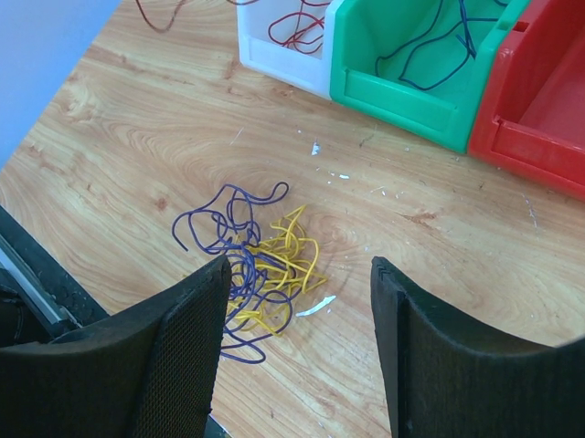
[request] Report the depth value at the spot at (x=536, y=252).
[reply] 23.5 cm
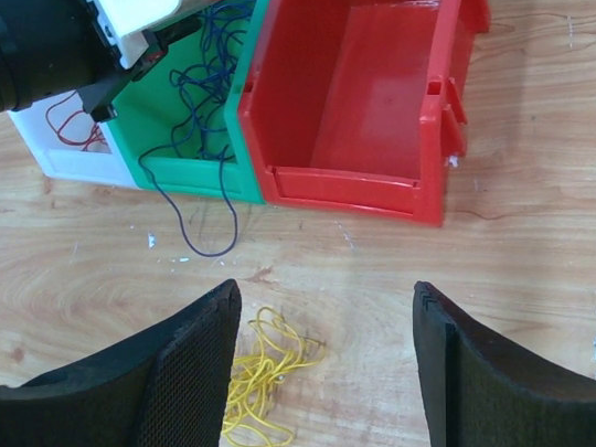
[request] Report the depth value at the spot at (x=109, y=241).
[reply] 43.2 cm
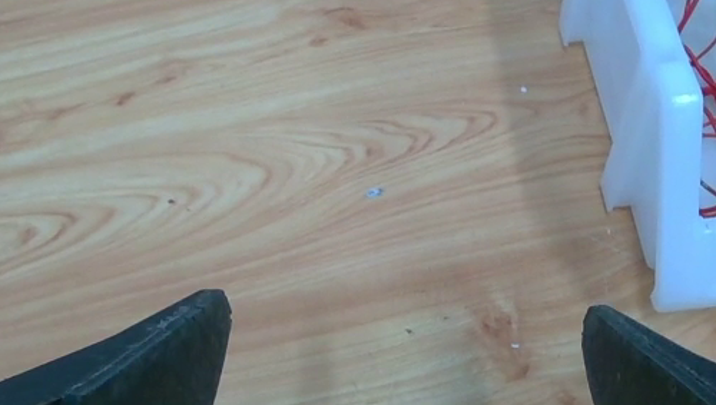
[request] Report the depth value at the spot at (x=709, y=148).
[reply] 23.7 cm
